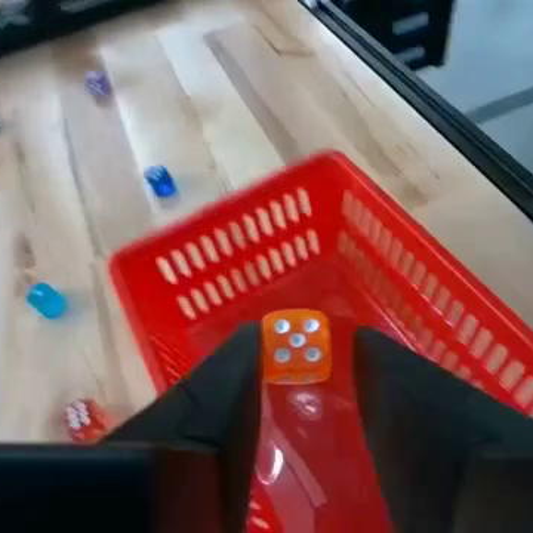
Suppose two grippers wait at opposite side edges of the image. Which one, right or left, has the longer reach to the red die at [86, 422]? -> right
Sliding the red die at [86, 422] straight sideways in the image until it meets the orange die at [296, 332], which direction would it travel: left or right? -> right
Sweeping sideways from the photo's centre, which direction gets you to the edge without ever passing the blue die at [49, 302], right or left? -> right
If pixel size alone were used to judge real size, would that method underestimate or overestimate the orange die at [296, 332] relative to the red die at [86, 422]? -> overestimate
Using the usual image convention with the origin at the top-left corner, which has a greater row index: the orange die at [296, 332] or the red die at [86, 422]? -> the red die
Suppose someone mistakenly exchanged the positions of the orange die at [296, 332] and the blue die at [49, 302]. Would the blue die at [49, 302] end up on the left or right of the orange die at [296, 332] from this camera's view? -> right
